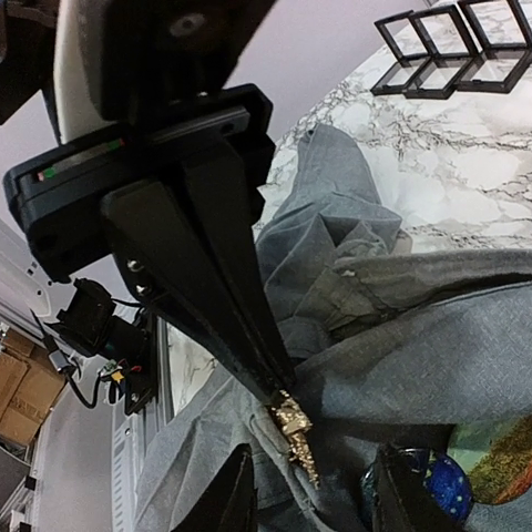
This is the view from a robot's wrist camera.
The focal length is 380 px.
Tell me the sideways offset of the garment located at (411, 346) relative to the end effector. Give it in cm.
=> right 3.3 cm
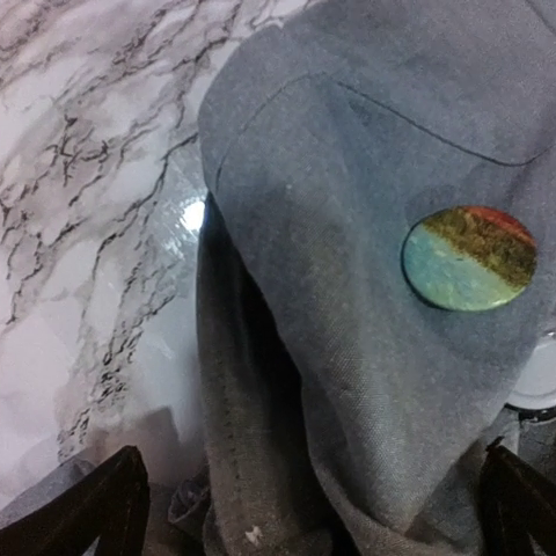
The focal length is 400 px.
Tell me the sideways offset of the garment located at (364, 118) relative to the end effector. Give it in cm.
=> right 1.8 cm
